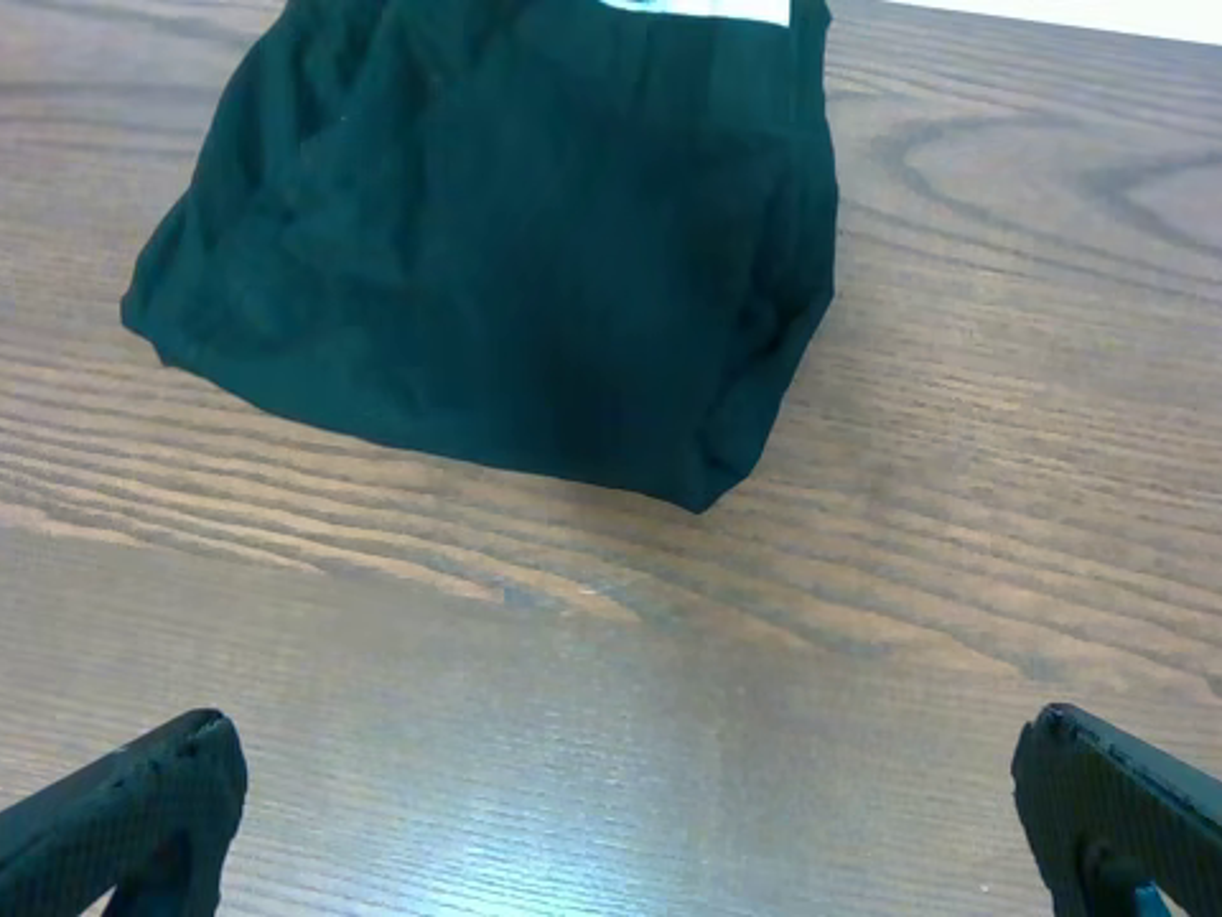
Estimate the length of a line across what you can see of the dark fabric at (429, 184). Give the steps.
Real size: about 28.1 cm
Edge pixels: (208, 137), (830, 271)
Size in pixels = sqrt((830 - 208)^2 + (271 - 137)^2) = 636 px
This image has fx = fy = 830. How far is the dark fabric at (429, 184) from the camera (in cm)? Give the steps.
Depth = focal length * real size / size in pixels = 830 * 28.1 / 636 = 36.7 cm
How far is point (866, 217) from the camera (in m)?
0.412
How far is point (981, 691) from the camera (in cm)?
34.5
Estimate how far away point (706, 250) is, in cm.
35.6
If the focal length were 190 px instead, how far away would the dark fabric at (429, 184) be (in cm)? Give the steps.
Depth = focal length * real size / size in pixels = 190 * 28.1 / 636 = 8.4 cm
